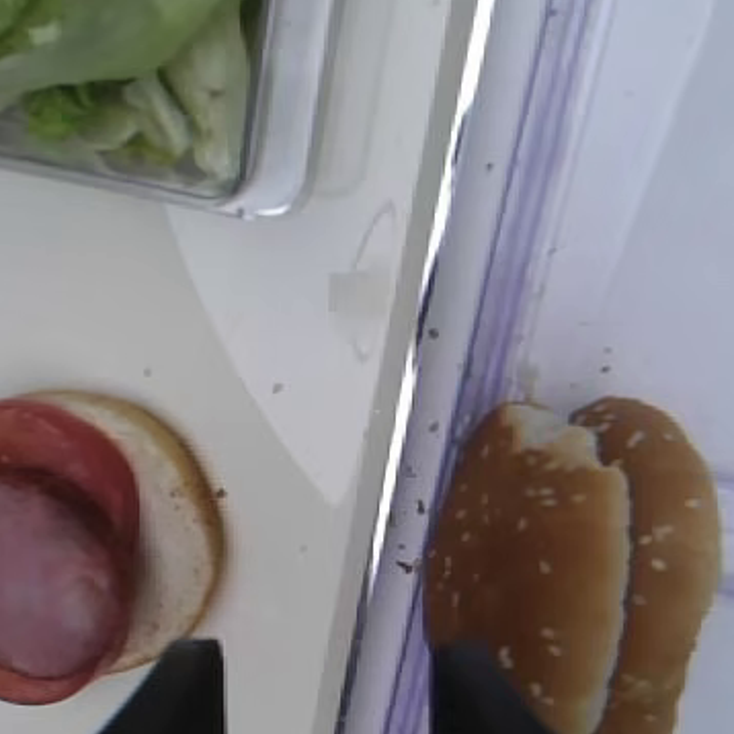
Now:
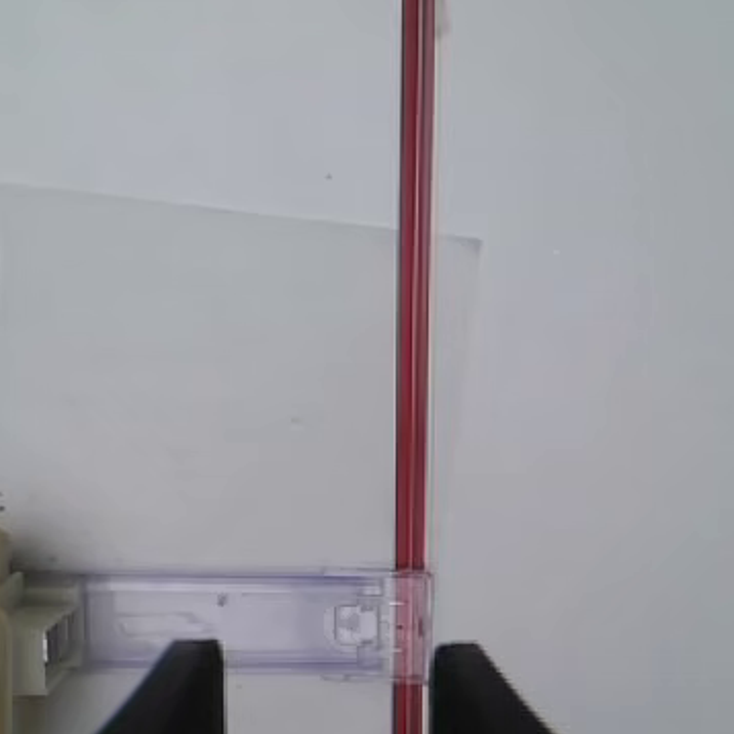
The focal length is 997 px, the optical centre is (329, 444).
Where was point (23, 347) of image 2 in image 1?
[699, 165]
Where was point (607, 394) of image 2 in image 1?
out of view
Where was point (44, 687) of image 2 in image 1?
hidden
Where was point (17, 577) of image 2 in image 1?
hidden
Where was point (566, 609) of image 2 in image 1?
out of view
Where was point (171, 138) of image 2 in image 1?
out of view
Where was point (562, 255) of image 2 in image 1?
out of view
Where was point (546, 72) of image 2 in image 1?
out of view
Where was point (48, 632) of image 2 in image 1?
hidden
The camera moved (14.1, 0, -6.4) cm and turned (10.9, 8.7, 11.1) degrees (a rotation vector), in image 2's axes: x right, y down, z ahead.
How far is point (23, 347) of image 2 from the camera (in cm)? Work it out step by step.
Same point in image 1: (699, 165)
Lens distortion: small
Corrected for the turn = (699, 165) rotated by (-10.9, -8.7, -11.1) degrees = (487, 321)
Shift in x = 487 - 23 = 464 px
Pixels from centre = 487 - 329 = 158 px
Depth = (focal length * move right - pixels from centre * move ahead) / shift = (997 * 14.1 - 158 * (-6.4)) / 464 = (14057.7 - (-1011.2)) / 464 = 15068.9 / 464 = 32.5 cm
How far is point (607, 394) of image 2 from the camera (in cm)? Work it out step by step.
Same point in image 1: out of view, so can't triangulate
Depth by eye ≈ 33.0 cm
